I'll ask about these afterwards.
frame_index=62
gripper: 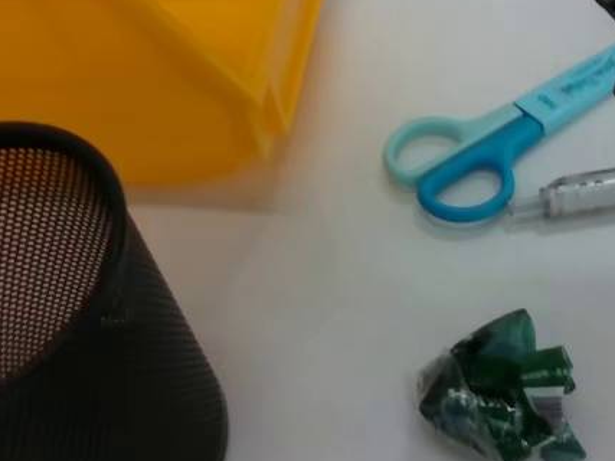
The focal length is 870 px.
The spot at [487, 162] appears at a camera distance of 319 mm.
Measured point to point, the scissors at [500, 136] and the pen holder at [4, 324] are 183 mm apart.
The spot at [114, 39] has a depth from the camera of 269 mm.
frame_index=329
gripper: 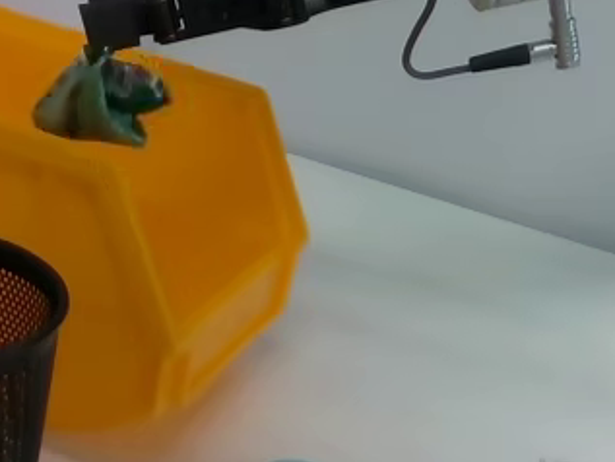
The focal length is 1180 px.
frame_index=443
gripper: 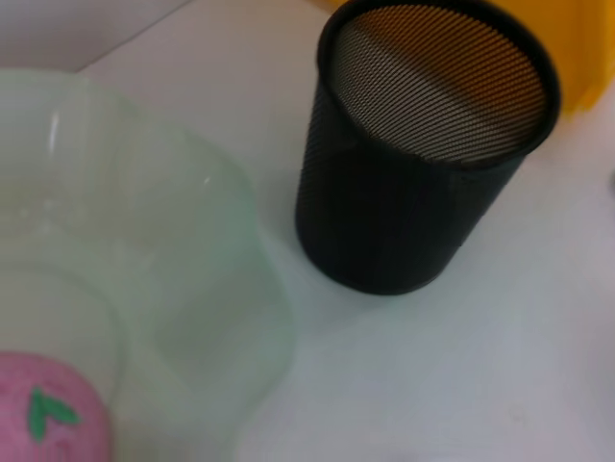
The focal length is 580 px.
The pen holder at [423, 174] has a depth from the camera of 186 mm.
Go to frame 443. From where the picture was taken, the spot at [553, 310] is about 276 mm away.
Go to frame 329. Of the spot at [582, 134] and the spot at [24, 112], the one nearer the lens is the spot at [24, 112].
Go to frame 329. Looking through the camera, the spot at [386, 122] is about 846 mm away.
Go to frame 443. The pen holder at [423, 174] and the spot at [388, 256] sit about 60 mm from each other.
